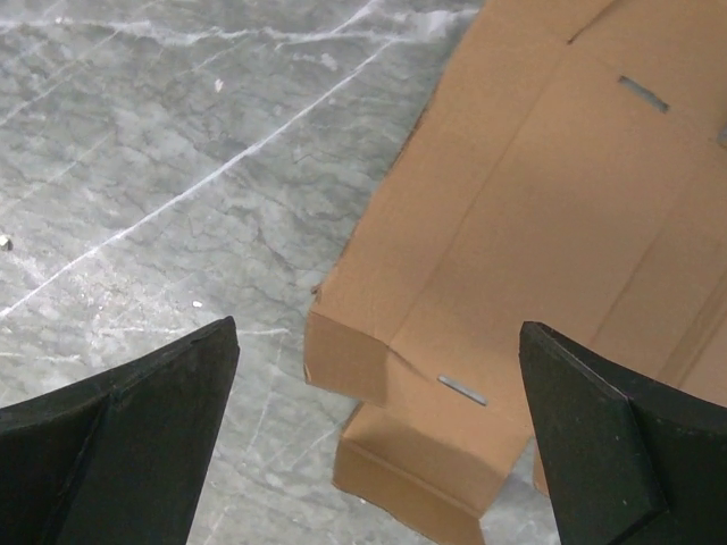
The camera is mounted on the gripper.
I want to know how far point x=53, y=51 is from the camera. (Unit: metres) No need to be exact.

0.24 metres

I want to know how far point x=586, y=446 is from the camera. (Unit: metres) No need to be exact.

0.09 metres

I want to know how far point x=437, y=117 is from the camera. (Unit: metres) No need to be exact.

0.24 metres

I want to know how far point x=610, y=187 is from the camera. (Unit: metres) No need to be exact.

0.24 metres

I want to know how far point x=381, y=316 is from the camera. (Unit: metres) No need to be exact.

0.25 metres

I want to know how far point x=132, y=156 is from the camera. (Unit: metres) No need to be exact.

0.25 metres

